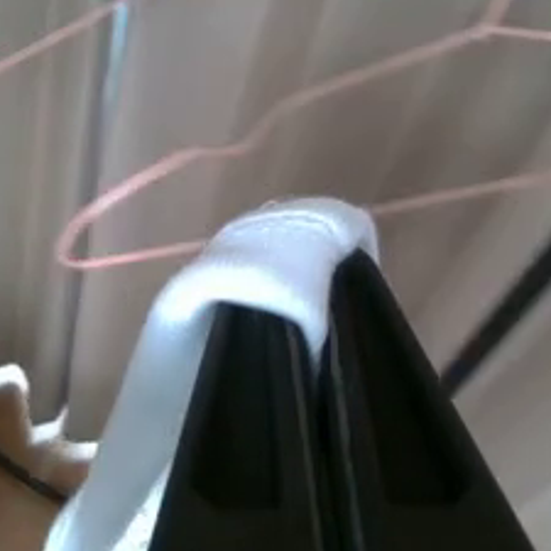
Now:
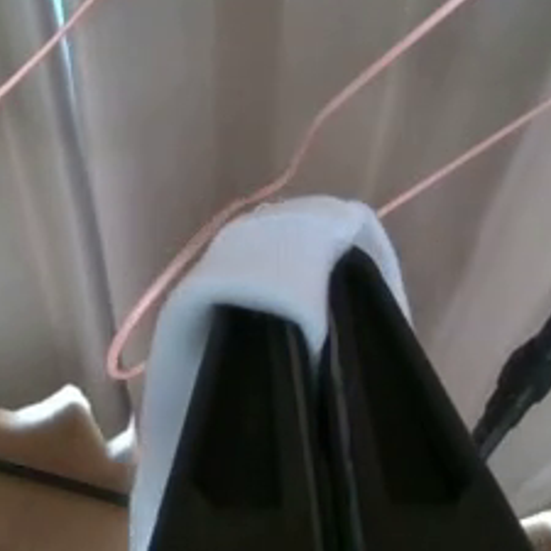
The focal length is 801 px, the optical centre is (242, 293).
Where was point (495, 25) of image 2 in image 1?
[478, 119]
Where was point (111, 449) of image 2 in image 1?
[34, 435]
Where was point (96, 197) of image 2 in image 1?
[102, 171]
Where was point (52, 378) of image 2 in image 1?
[3, 347]
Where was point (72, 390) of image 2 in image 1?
[15, 370]
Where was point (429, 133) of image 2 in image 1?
[403, 202]
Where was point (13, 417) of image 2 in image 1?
out of view
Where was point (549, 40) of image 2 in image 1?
[517, 143]
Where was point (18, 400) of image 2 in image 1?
out of view
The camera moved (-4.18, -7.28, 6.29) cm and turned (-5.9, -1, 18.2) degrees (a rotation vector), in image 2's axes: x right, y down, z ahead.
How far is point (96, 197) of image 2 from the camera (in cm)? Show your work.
Match in image 1: (102, 171)
Lens distortion: small
Corrected for the turn = (102, 171) rotated by (5.9, 1, -18.2) degrees = (69, 136)
Disparity in y = 136 - 197 = -61 px
Pixels from centre = 136 - 293 = -157 px
Depth = (focal length * move down - pixels from centre * move ahead) / disparity = (801 * (-7.28) - (-157) * 6.29) / (-61) = (-5831.28 - (-987.53)) / (-61) = -4843.75 / (-61) = 79.4 cm
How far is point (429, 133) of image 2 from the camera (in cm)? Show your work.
Match in image 1: (403, 202)
Lens distortion: small
Corrected for the turn = (403, 202) rotated by (5.9, 1, -18.2) degrees = (370, 69)
Disparity in y = 69 - 133 = -64 px
Pixels from centre = 69 - 293 = -224 px
Depth = (focal length * move down - pixels from centre * move ahead) / disparity = (801 * (-7.28) - (-224) * 6.29) / (-64) = (-5831.28 - (-1408.96)) / (-64) = -4422.32 / (-64) = 69.1 cm
